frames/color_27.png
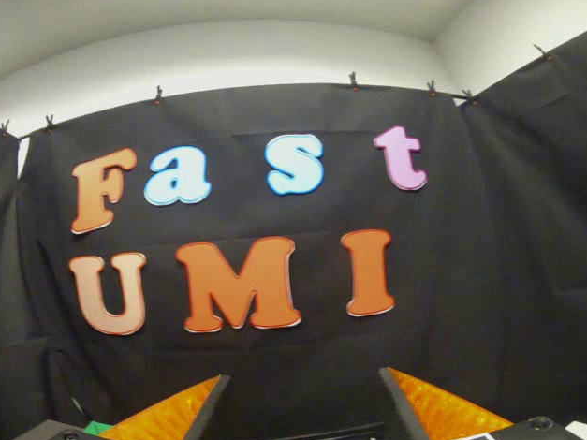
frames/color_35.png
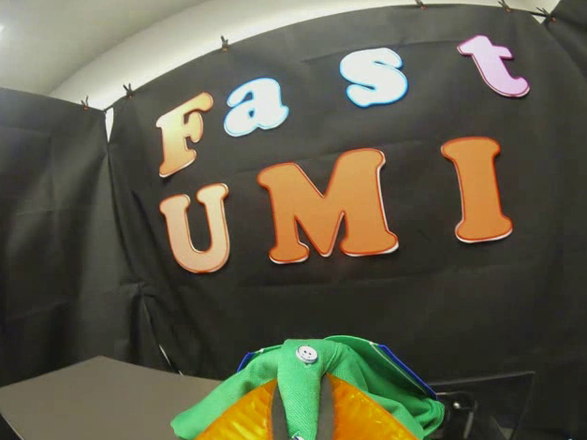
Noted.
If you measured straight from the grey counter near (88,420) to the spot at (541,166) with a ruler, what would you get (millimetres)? 1167
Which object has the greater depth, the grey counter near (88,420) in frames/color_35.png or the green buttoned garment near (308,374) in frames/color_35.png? grey counter
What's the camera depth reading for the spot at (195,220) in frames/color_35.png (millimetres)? 1062
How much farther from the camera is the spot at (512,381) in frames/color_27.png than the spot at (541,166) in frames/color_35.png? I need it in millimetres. 166
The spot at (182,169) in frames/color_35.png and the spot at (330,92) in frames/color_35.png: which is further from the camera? spot at (182,169) in frames/color_35.png
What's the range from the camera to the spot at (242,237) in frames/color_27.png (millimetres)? 969
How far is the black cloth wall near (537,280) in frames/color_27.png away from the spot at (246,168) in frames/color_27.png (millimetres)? 1153
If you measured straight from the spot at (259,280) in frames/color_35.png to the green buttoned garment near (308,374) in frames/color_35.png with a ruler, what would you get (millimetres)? 854
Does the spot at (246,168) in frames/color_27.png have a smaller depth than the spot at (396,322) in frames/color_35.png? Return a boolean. false
